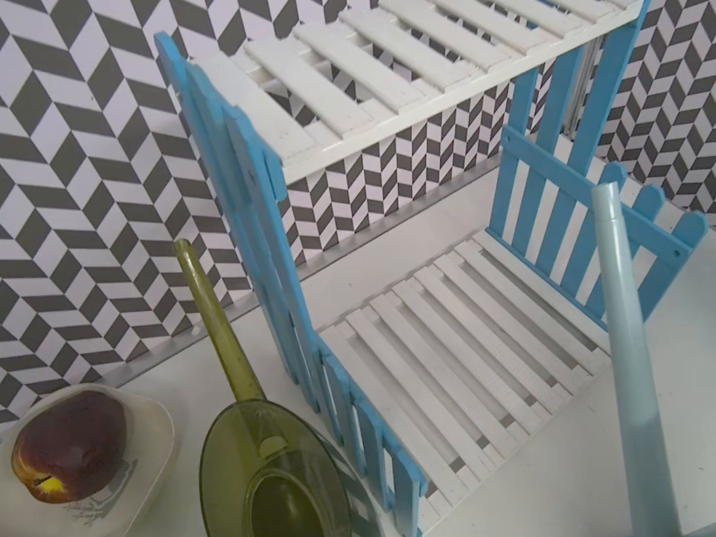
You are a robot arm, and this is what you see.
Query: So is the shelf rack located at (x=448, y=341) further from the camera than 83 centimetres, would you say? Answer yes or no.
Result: no
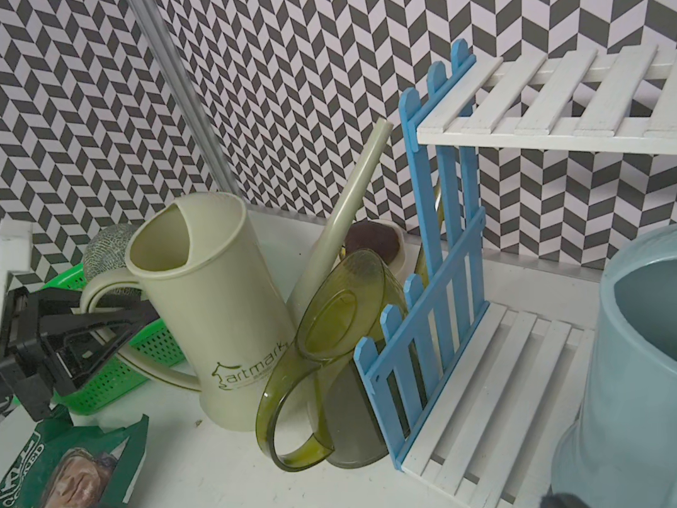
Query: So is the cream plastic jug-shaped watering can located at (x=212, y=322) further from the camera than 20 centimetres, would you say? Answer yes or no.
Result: yes
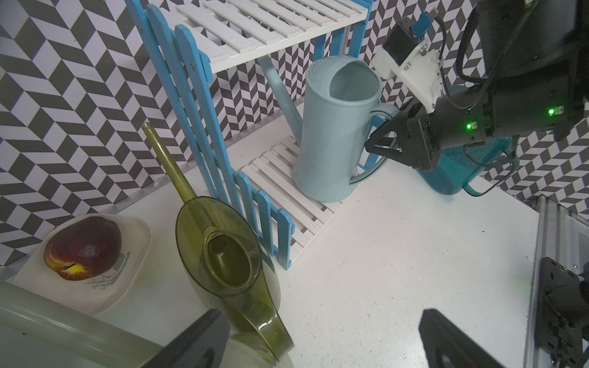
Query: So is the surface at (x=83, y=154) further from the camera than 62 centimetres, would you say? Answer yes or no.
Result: no
